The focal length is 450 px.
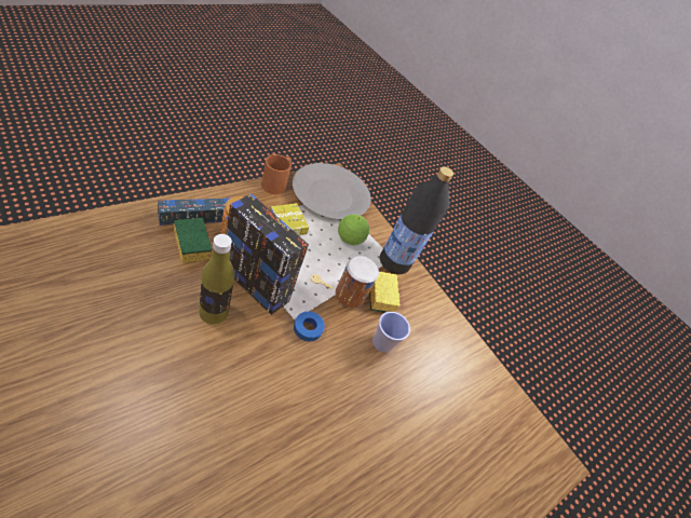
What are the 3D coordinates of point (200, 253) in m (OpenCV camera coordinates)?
(-0.323, -0.013, 1.010)

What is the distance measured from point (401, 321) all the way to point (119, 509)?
61.4 cm

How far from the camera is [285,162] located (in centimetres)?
122.7

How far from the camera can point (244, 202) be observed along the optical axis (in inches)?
35.45

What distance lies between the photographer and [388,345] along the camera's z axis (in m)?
0.98

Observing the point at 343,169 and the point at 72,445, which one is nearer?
the point at 72,445

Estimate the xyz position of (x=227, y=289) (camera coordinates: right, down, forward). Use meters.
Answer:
(-0.225, 0.059, 0.864)

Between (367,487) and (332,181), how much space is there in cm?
82.1

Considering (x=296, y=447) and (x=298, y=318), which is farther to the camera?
(x=298, y=318)

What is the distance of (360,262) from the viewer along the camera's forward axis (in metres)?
1.01

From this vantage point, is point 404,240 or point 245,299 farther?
point 404,240

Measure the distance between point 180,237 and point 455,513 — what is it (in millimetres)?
787

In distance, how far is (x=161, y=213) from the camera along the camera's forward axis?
103.4 cm

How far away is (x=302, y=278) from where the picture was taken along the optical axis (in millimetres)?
1079

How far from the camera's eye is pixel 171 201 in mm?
1061

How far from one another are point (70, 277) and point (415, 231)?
0.74 m

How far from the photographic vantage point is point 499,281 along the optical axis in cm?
259.2
